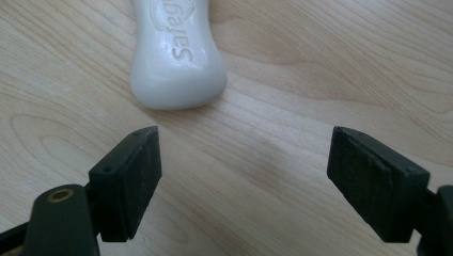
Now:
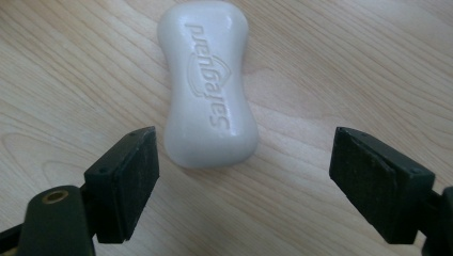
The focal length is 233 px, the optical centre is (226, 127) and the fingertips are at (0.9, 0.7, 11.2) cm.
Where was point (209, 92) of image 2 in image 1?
[172, 25]
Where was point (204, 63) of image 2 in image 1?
out of view
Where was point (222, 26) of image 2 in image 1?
out of view
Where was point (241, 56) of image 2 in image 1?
[208, 2]
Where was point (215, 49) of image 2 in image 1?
out of view
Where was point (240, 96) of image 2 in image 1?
[205, 31]
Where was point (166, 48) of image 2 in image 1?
out of view
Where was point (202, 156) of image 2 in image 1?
[167, 91]
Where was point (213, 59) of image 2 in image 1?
out of view
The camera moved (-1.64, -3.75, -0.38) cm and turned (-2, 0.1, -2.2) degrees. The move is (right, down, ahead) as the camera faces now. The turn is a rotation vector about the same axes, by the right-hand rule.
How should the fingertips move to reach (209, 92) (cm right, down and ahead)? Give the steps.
Match in image 1: (172, 25)
Lens distortion: small
With the camera's turn undone = (172, 25) rotated by (2, -0.1, 2.2) degrees = (175, 13)
Disparity in y = 13 - 92 = -79 px
Pixels from centre = 13 - 127 = -114 px
Depth = (focal length · move down - pixels from centre · move ahead) / disparity = (233 · (-3.75) - (-114) · (-0.38)) / (-79) = (-873.75 - 43.32) / (-79) = -917.07 / (-79) = 11.6 cm
Right of the camera = (x - centre x) · depth / focal length = (209 - 226) · 11.6 / 233 = -0.8 cm
Down from the camera = (y - centre y) · depth / focal length = (92 - 127) · 11.6 / 233 = -1.7 cm
Offset = (right, down, depth) - fingertips = (-0.8, -1.7, 11.6) - (0.9, 0.7, 11.2) = (-1.7, -2.4, 0.4) cm
Would closing now pinch that exact spot? no
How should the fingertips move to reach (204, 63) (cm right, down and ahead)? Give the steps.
Match in image 1: out of view, so can't triangulate
Depth by eye ≈ 11.8 cm
Right of the camera = (x - centre x) · depth / focal length = (204 - 226) · 11.8 / 233 = -1.1 cm
Down from the camera = (y - centre y) · depth / focal length = (63 - 127) · 11.8 / 233 = -3.2 cm
Offset = (right, down, depth) - fingertips = (-1.1, -3.2, 11.8) - (0.9, 0.7, 11.2) = (-2.0, -3.9, 0.6) cm
Would closing now pinch that exact spot? no
